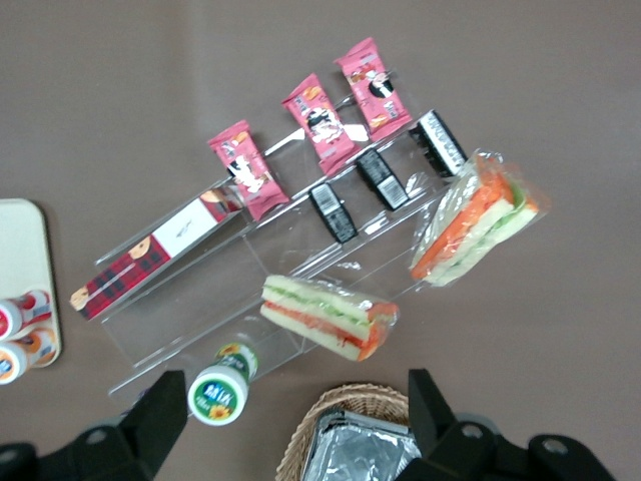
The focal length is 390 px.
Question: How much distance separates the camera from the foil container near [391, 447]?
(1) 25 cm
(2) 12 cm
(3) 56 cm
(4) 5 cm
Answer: 3

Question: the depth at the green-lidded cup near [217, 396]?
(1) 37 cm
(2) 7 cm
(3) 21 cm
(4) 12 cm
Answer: 1

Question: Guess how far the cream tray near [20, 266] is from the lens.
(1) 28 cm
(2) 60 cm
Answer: 2

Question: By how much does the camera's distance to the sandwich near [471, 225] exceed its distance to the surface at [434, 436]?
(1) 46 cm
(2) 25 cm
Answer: 2

